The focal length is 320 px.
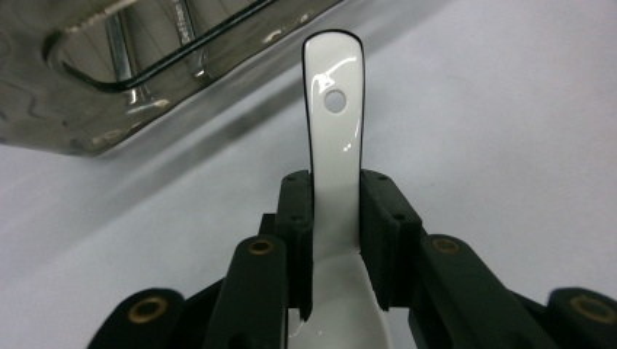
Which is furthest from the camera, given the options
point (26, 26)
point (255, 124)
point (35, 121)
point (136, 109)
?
point (255, 124)

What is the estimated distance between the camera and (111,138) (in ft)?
0.382

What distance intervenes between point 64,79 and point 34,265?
90 millimetres

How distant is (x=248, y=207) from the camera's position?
0.127 m

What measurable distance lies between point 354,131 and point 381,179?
0.056 ft

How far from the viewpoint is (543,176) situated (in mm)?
132

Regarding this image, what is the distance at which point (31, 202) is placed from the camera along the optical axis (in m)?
0.124

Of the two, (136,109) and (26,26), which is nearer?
(26,26)

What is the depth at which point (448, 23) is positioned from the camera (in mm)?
134

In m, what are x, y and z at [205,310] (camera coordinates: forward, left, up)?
(0.065, 0.021, -0.028)

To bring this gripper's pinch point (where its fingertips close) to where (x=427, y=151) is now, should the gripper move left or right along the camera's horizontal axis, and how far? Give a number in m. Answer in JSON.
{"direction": "right", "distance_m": 0.040}

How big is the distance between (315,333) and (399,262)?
39 millimetres

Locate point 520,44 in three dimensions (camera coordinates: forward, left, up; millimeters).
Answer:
(134, -91, 56)

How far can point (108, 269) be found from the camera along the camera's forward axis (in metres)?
0.124

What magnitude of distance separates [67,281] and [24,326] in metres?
0.023

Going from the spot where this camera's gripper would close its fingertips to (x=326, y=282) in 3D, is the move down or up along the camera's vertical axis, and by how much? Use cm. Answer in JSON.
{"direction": "down", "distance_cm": 2.4}

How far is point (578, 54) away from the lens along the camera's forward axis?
0.135 m

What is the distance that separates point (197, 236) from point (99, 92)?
0.063 metres

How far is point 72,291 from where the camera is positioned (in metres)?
0.123

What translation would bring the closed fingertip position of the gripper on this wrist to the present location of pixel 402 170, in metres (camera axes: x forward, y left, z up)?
(0.017, -0.029, 0.009)

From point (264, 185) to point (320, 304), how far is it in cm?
5.3

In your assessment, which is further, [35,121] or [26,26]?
[35,121]

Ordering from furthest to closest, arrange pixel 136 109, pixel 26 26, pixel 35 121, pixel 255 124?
pixel 255 124, pixel 136 109, pixel 35 121, pixel 26 26

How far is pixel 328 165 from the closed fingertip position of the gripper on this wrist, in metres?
0.024

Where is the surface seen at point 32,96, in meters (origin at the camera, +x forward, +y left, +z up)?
(0.075, 0.066, 0.019)

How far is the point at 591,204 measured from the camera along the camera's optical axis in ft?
0.433

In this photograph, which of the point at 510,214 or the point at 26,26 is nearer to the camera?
the point at 26,26
